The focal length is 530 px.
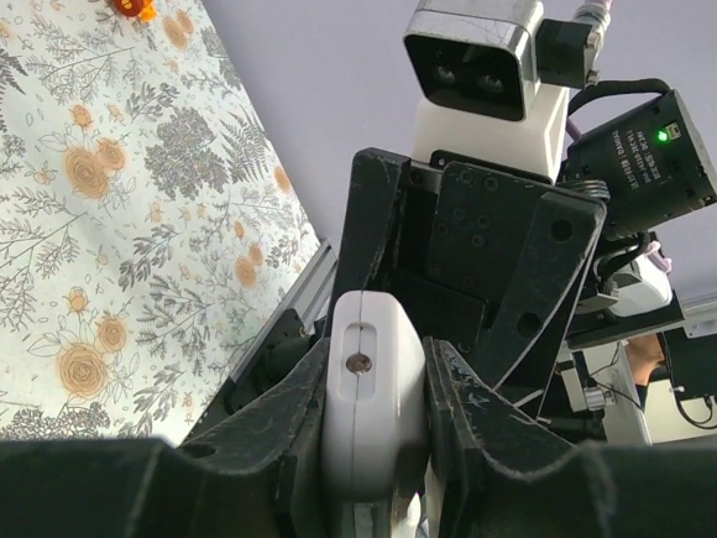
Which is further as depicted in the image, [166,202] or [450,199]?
[166,202]

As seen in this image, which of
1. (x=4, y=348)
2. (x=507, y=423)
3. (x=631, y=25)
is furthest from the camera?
(x=631, y=25)

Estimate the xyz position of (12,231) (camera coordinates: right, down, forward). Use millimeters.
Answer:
(-246, -26, 396)

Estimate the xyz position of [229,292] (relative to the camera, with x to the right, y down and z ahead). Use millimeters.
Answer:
(-144, 27, 609)

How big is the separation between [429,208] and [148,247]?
37.2 cm

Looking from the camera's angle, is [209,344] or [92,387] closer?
[92,387]

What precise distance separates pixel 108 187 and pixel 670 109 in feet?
1.470

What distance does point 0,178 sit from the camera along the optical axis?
0.400m

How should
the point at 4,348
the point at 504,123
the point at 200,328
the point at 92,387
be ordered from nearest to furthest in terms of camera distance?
the point at 504,123 < the point at 4,348 < the point at 92,387 < the point at 200,328

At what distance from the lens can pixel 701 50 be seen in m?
0.664

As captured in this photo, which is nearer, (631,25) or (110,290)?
(110,290)

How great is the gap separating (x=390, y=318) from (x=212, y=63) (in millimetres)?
703

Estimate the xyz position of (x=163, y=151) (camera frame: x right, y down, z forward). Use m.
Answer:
(-0.205, -0.124, 0.580)

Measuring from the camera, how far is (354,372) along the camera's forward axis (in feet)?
0.340

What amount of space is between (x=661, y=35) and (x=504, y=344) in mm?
683

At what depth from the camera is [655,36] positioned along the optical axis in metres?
0.669

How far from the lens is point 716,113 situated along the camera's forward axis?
0.692m

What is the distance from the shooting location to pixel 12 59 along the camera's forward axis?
44.2 cm

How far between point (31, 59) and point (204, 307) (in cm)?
26.1

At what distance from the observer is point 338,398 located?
0.328 ft

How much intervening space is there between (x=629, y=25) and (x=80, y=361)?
729mm

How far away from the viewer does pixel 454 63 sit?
7.12 inches

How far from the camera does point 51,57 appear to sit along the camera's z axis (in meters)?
0.477
